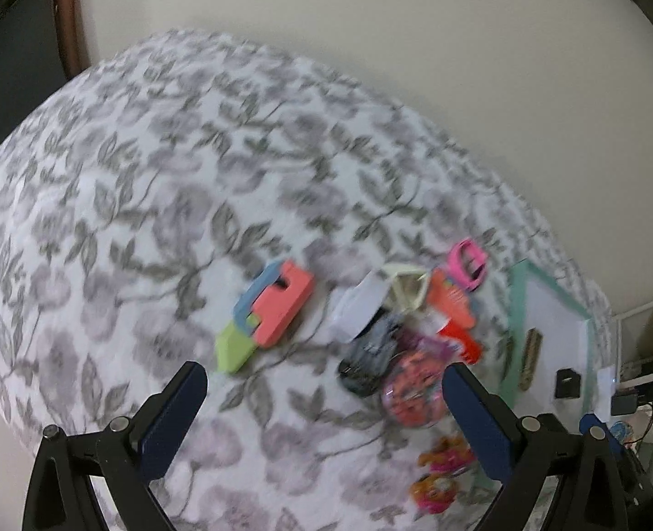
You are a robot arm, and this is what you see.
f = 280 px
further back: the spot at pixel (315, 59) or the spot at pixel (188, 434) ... The spot at pixel (315, 59).
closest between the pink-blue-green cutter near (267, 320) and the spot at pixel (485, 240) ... The pink-blue-green cutter near (267, 320).
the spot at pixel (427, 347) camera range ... 0.244m.
